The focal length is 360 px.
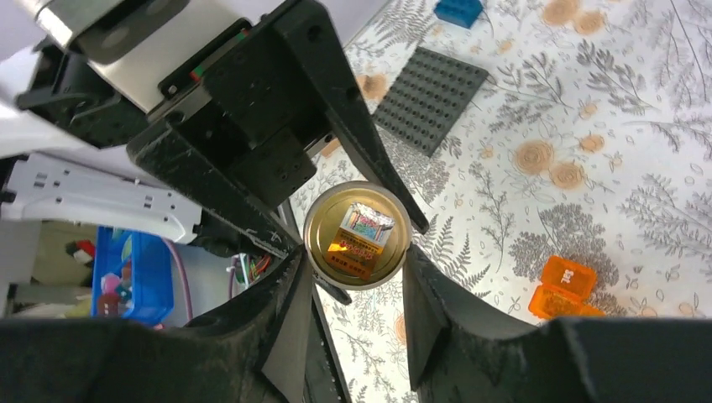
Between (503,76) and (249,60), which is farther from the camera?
(503,76)

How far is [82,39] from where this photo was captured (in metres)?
0.11

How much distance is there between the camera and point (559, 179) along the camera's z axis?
0.37 metres

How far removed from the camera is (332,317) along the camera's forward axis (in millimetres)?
500

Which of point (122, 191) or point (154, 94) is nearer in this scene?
point (154, 94)

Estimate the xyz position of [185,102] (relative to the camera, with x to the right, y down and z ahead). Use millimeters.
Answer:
(-76, -45, 157)

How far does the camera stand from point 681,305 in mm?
289

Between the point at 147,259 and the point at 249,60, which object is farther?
the point at 147,259

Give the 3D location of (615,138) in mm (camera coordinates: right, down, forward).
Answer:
(248, -66, 349)

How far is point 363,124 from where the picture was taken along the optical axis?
17.6cm

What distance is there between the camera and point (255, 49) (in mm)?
154

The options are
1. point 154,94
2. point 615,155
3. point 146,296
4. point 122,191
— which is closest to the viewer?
point 154,94

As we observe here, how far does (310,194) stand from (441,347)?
53.9 cm

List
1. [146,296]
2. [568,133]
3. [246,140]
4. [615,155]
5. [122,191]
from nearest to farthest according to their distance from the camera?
1. [246,140]
2. [615,155]
3. [568,133]
4. [122,191]
5. [146,296]

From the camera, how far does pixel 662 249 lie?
306 millimetres

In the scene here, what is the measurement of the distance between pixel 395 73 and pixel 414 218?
42.1 cm

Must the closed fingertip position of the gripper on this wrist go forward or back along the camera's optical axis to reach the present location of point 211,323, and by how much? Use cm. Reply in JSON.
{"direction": "back", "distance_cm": 7.9}

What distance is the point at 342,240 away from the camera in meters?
0.14

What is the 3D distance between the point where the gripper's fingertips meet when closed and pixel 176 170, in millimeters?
83

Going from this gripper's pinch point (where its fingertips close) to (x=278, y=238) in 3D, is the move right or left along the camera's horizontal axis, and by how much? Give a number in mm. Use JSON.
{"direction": "left", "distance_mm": 39}

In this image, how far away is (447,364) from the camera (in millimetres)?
64

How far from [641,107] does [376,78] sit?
35.2 cm

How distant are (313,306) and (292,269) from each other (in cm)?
44.0

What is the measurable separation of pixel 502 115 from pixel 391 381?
1.113 feet

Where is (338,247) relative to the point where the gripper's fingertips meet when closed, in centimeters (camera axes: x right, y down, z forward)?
(-0.7, -0.3, -1.4)

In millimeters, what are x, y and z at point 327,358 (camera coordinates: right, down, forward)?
(-44, 206, 487)

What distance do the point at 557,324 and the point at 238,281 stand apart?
26.60 inches
